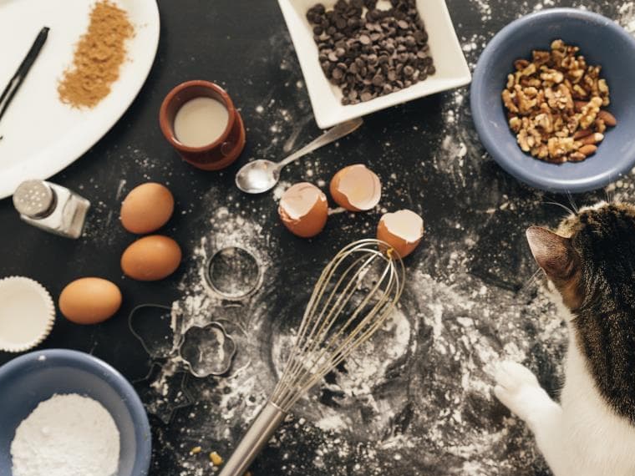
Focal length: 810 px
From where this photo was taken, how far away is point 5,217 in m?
0.754 m.
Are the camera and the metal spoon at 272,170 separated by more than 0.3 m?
Yes.
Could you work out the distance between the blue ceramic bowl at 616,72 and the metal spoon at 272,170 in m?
0.319 m.
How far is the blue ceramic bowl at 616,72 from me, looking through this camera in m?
0.717 m.
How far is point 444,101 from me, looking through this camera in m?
0.758 m.
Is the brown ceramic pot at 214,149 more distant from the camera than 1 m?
No.
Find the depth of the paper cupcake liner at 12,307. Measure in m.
0.734 m.
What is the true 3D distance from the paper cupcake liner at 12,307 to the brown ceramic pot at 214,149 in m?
0.235 m.
